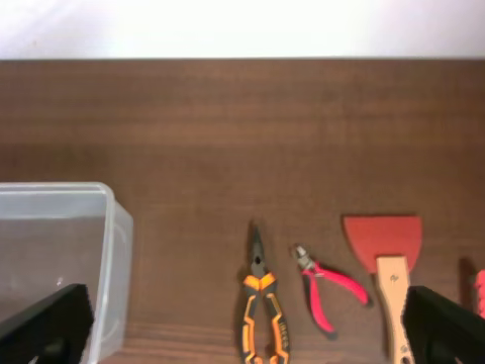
**Question:** Which of the orange-and-black pliers seen at (261, 283) or the wooden handle seen at (393, 279) does not have the other one to its right, from the camera's view?
A. the wooden handle
B. the orange-and-black pliers
**Answer:** A.

**Question:** If the image were mirrored left-to-right, which side would the orange-and-black pliers seen at (261, 283) be on relative to the wooden handle seen at (393, 279), left or right?
A. right
B. left
**Answer:** A.

**Question:** If I poke the container seen at (22, 239) on its left side, will it slide toward the centre of the photo?
A. no
B. yes
**Answer:** B.

**Question:** Which side edge of the image is the container seen at (22, 239) close to, left or right?
A. right
B. left
**Answer:** B.

